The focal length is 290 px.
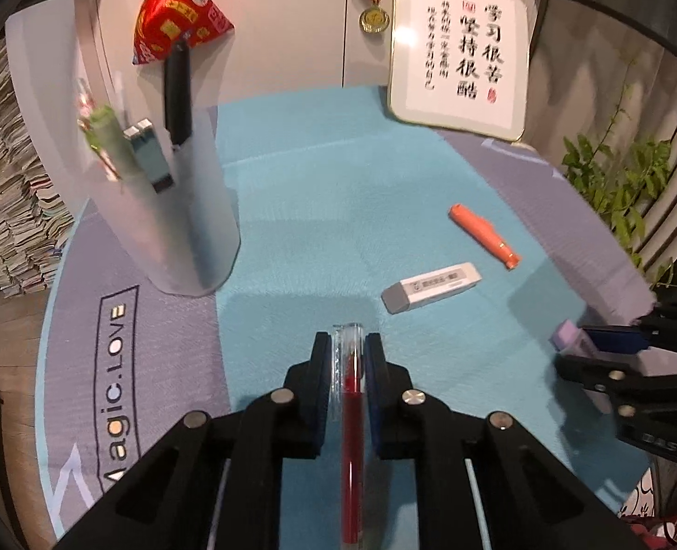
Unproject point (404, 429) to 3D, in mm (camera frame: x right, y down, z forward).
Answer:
(18, 43, 69)

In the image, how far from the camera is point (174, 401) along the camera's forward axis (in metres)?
0.126

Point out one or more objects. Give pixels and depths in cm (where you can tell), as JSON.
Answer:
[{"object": "white eraser", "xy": [432, 288], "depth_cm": 16.1}, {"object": "frosted pen cup", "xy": [183, 218], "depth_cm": 12.6}, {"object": "red pen", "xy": [351, 436]}, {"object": "black marker", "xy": [177, 92], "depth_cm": 8.6}]

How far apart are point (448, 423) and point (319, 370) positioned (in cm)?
4.5

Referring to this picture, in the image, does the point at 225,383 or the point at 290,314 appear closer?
the point at 225,383

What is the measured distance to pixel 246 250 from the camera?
189mm

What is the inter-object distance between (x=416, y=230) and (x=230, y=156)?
0.197 m

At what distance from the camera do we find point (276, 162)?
0.814 feet

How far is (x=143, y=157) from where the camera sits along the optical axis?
0.270ft

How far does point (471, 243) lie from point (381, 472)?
165mm

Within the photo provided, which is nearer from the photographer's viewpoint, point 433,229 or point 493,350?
point 493,350

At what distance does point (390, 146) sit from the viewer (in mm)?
270

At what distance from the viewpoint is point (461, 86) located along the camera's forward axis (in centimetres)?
27.1

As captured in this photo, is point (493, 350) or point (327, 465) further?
point (493, 350)

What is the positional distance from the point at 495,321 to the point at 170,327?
202mm

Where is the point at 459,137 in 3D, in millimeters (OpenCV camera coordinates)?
(145, -167, 294)

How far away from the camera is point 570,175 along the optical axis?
0.402 metres

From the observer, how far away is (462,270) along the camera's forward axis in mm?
170
